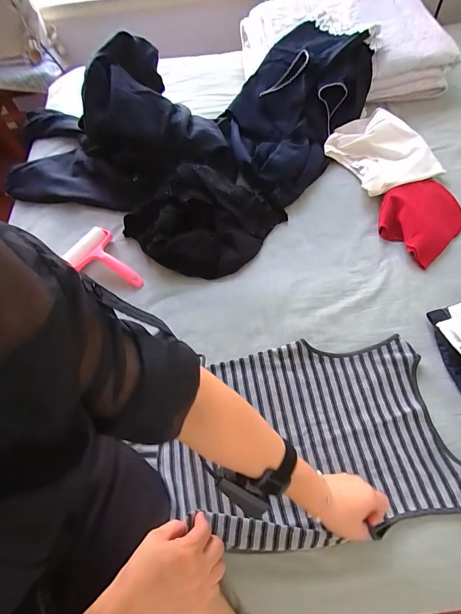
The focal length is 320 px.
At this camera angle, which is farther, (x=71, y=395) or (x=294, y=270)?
(x=294, y=270)

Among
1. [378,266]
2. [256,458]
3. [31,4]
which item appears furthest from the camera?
[31,4]

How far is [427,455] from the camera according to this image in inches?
18.18

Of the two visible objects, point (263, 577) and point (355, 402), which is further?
point (355, 402)

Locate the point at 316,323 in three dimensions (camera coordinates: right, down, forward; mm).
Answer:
(161, 32, 587)

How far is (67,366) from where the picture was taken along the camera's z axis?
209mm

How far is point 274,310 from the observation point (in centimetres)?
60.8

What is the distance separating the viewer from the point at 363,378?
0.530m

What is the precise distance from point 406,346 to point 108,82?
0.834m

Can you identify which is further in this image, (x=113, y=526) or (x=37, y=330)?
(x=113, y=526)

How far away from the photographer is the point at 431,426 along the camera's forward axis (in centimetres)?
48.4

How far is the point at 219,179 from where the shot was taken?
68.9cm

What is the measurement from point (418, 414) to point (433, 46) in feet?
3.267

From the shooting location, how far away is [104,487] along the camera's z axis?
400 millimetres

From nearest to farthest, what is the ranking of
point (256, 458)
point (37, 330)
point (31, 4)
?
point (37, 330) → point (256, 458) → point (31, 4)

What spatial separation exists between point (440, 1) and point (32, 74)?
5.918 ft

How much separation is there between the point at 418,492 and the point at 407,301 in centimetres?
33.0

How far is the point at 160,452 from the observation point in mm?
499

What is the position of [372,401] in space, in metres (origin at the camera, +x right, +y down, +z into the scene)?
(0.236, 0.157, 0.509)

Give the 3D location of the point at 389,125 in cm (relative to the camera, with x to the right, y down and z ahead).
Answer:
(39.5, -44.8, 78.3)

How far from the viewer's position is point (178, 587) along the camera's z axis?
31.3 centimetres

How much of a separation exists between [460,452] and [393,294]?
28.8 cm

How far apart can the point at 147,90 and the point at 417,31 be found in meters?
0.771
